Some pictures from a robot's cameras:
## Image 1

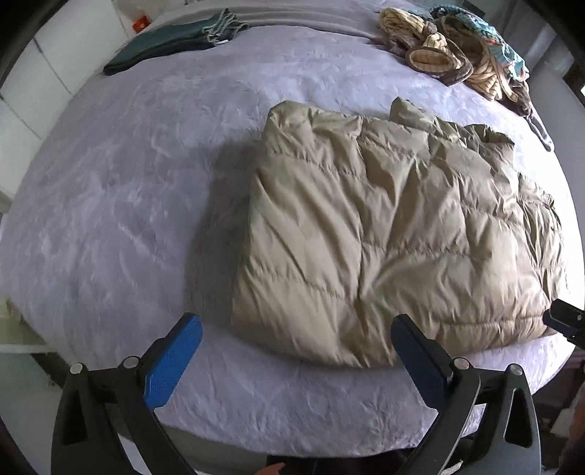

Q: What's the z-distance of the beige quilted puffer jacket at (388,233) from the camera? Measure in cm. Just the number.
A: 19.8
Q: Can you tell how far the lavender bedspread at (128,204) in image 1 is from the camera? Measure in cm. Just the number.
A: 24.6
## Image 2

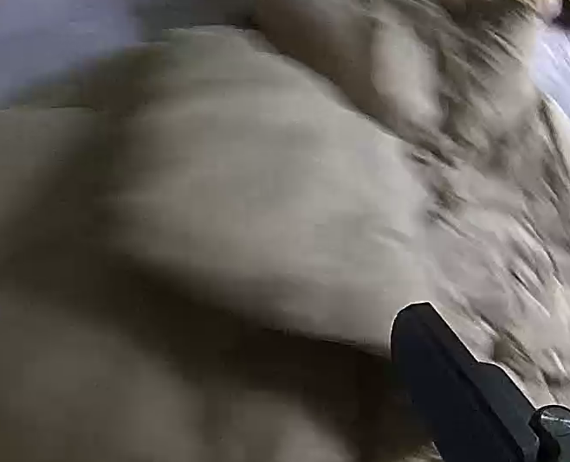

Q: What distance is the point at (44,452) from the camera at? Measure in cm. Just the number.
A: 14.1
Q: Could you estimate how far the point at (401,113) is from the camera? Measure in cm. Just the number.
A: 29.0
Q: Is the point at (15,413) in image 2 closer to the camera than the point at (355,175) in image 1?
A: yes
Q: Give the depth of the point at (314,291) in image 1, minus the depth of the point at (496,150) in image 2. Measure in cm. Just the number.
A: -16.7
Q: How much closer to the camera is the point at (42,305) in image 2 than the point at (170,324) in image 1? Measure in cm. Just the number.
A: 3.0
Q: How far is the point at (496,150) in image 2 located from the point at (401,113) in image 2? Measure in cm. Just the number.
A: 9.7
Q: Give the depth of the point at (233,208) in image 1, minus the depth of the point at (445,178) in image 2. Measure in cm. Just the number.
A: -7.9
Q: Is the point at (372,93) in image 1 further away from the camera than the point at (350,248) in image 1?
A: yes
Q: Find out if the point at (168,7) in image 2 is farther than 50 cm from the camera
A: no
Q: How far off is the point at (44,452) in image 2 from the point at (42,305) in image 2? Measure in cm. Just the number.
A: 5.0
